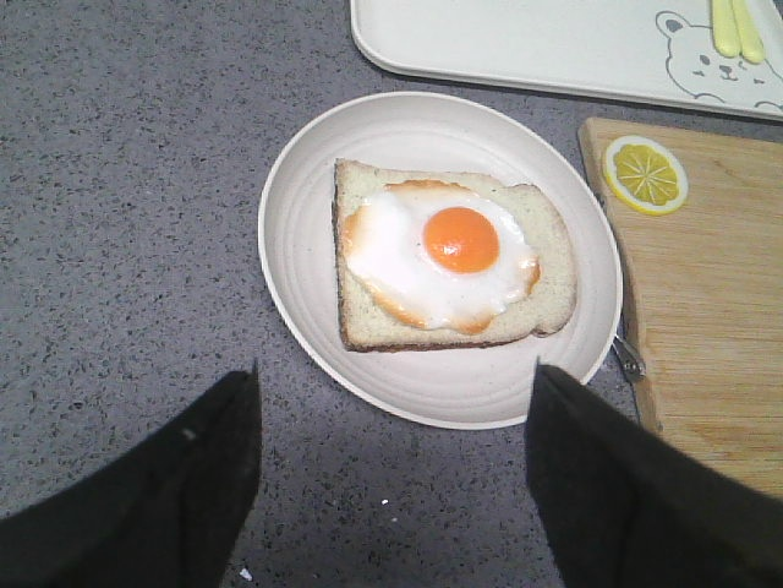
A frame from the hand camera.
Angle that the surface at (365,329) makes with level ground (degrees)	2
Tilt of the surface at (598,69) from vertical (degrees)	89
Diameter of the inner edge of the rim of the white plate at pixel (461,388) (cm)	19
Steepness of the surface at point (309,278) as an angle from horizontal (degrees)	21
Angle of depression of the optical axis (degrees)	61
